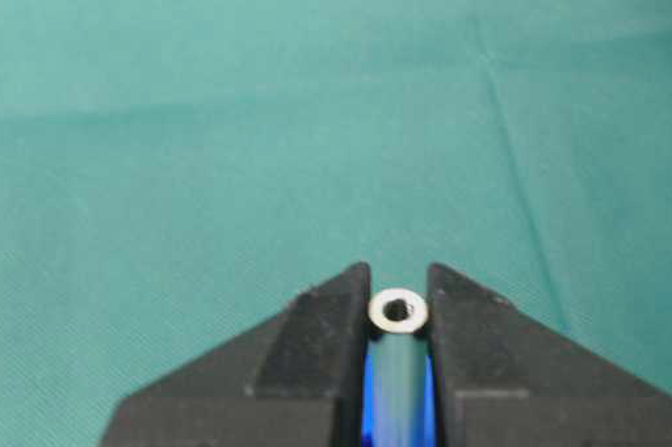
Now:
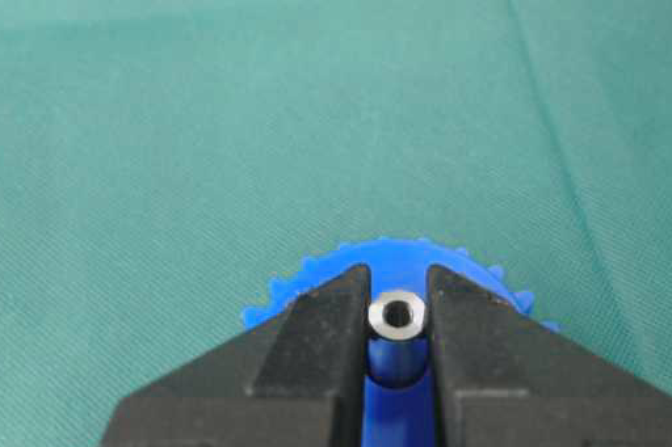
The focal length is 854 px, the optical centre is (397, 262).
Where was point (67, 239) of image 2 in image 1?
[88, 321]
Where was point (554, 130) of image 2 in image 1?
[531, 215]
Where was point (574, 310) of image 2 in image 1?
hidden
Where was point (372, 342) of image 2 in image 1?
moved
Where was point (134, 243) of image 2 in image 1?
[149, 325]
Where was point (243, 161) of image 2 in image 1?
[247, 246]
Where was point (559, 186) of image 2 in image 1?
[535, 270]
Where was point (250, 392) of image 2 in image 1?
on the gripper
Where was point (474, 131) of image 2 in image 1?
[458, 217]
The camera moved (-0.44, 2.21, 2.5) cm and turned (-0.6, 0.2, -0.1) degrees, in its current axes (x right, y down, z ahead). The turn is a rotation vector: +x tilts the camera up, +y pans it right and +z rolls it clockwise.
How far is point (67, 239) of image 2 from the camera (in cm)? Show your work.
In image 1: (88, 321)
Lens distortion: small
With the camera's turn undone = (88, 321) rotated by (0.6, -0.2, 0.1) degrees = (85, 312)
Shift in y = 312 − 239 = 73 px
Pixels from centre = 312 − 262 = 50 px
Depth = (focal length × move down − pixels from centre × move ahead) ÷ shift = (854 × 2.21 − 50 × 2.5) ÷ 73 = (1887.34 − 125) ÷ 73 = 1762.34 ÷ 73 = 24.1 cm
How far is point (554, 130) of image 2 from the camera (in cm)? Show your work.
In image 1: (531, 215)
Lens distortion: small
With the camera's turn undone = (531, 215) rotated by (0.6, -0.2, 0.1) degrees = (528, 206)
Shift in y = 206 − 130 = 76 px
Pixels from centre = 206 − 262 = -56 px
Depth = (focal length × move down − pixels from centre × move ahead) ÷ shift = (854 × 2.21 − (-56) × 2.5) ÷ 76 = (1887.34 − (-140)) ÷ 76 = 2027.34 ÷ 76 = 26.7 cm
